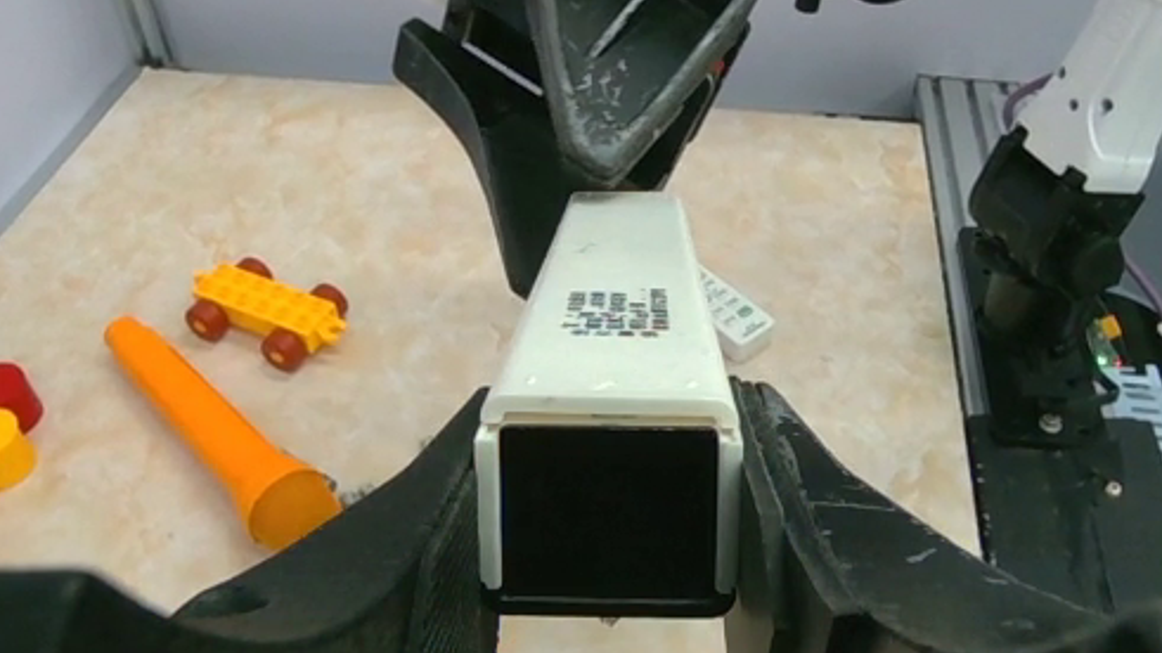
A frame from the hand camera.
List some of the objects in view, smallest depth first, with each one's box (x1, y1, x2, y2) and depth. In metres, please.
- yellow toy car: [185, 256, 348, 371]; 0.665 m
- white remote control: [701, 267, 774, 364]; 0.675 m

